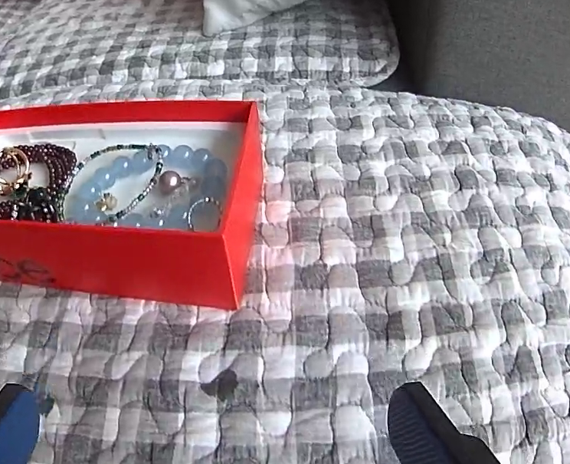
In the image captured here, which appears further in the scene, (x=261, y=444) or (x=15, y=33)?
(x=15, y=33)

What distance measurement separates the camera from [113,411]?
19.2 centimetres

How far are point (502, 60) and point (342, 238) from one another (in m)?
0.235

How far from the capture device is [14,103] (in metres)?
0.372

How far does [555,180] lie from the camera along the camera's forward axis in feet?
0.954

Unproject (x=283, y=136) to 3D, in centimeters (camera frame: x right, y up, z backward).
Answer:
(0.0, 6.4, -31.2)

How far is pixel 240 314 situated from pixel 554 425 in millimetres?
166

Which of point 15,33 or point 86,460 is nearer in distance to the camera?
point 86,460

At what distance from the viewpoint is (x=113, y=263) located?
209 mm

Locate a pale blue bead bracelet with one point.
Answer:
(147,186)

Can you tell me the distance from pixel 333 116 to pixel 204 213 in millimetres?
154

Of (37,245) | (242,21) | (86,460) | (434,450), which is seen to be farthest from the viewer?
(242,21)

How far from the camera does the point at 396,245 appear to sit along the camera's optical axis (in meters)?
0.253

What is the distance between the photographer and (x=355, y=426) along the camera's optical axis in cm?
18.8

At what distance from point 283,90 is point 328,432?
26.1cm

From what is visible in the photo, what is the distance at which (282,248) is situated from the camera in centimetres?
25.4

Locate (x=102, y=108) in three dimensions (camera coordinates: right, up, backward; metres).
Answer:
(-0.104, 0.073, -0.253)

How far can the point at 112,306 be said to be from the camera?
0.230 m
